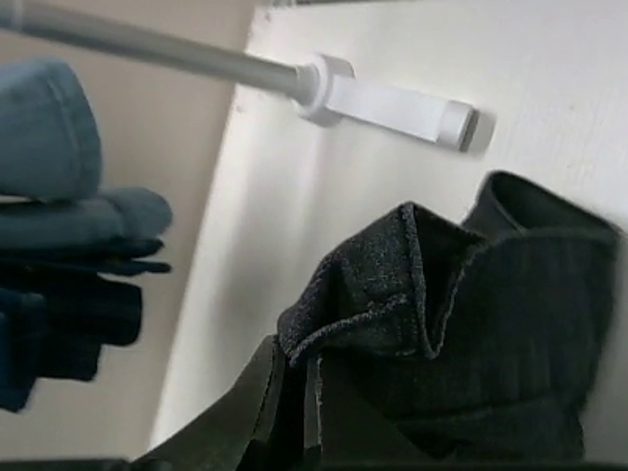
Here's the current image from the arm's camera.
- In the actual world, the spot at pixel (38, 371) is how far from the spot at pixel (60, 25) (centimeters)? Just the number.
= 22.4
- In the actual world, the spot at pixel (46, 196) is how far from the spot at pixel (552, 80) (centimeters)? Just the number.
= 31.4
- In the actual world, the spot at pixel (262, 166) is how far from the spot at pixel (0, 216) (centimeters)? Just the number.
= 31.3
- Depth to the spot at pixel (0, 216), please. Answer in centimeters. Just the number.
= 37.0
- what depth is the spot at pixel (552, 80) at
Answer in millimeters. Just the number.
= 368
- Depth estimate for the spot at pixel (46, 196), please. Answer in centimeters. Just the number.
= 38.1
